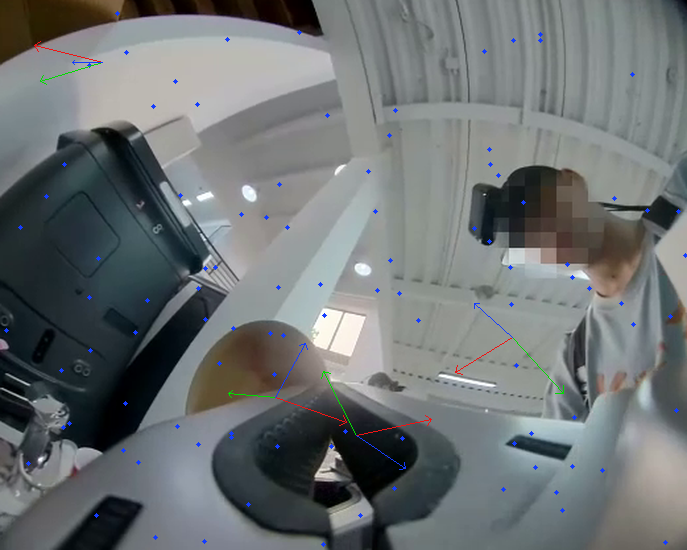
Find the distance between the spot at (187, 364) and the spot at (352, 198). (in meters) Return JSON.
{"value_m": 0.888}

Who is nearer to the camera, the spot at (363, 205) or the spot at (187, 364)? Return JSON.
{"value": "spot at (187, 364)"}

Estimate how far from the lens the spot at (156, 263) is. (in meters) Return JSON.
{"value_m": 0.409}

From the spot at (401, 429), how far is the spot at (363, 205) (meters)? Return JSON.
{"value_m": 1.065}

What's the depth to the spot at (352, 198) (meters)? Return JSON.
{"value_m": 0.889}

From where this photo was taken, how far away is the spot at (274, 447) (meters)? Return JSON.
{"value_m": 0.059}

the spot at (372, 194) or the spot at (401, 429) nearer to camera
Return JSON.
{"value": "spot at (401, 429)"}

